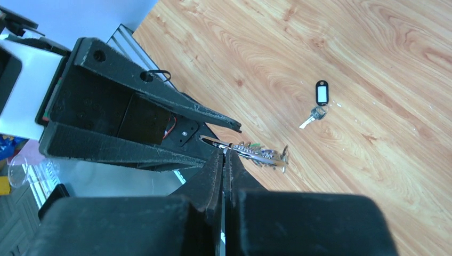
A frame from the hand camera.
Where's the bare silver key at pixel (x=317, y=112) relative to the claw, left or right? -> Right
How far from the camera would you say the bare silver key at pixel (x=317, y=112) is? -> 418 mm
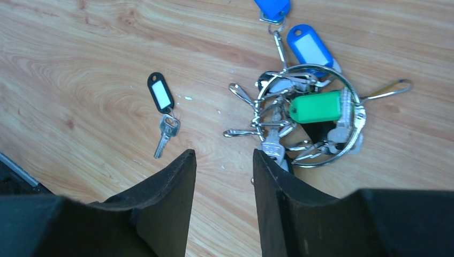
Where's the green tag at pixel (x=316, y=107) relative to the claw, left or right? -> Right
How far from the camera would you say the blue tag at pixel (x=311, y=52) is? -> 181 mm
